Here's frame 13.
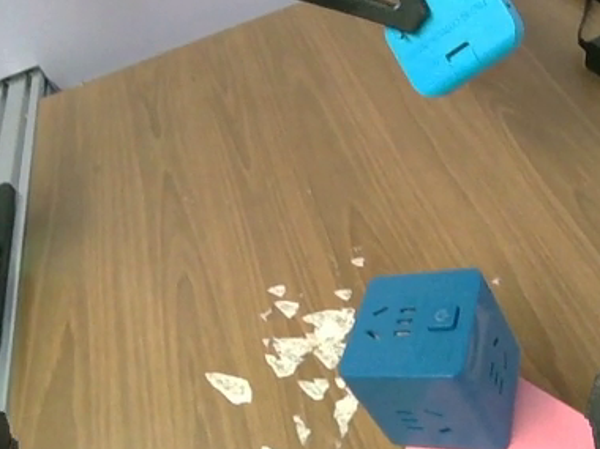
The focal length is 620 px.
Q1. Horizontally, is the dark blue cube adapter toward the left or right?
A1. right

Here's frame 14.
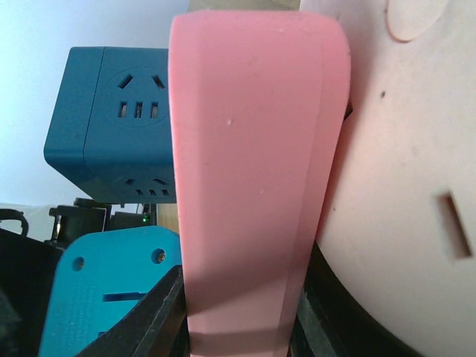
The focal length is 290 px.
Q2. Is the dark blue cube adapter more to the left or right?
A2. left

